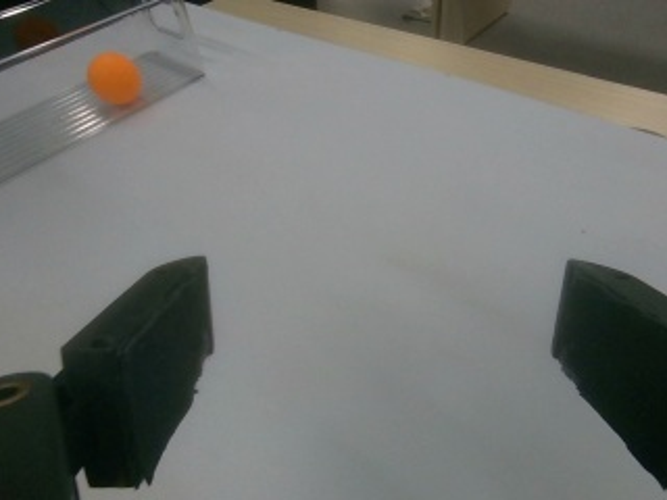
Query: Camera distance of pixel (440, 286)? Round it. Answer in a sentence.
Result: From where the picture was taken, pixel (440, 286) is about 23 centimetres away.
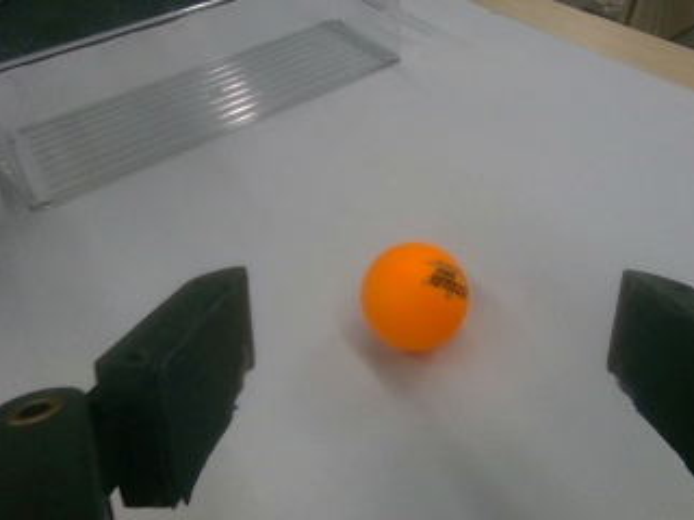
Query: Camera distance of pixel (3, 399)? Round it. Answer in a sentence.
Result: From where the picture was taken, pixel (3, 399) is about 19 centimetres away.
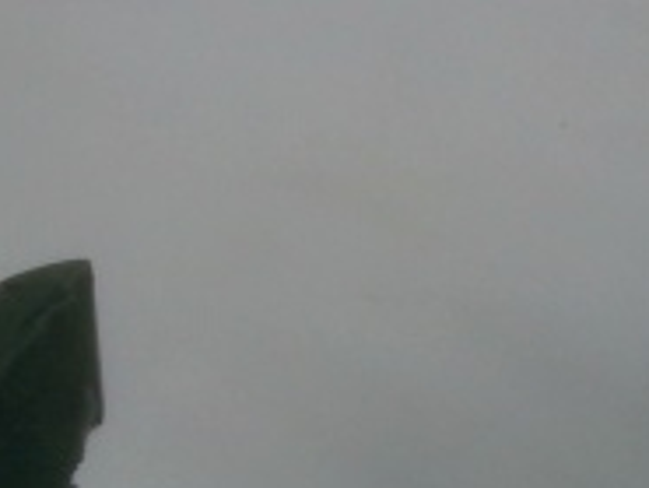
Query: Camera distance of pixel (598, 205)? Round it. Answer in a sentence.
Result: From where the picture was taken, pixel (598, 205) is about 26 centimetres away.
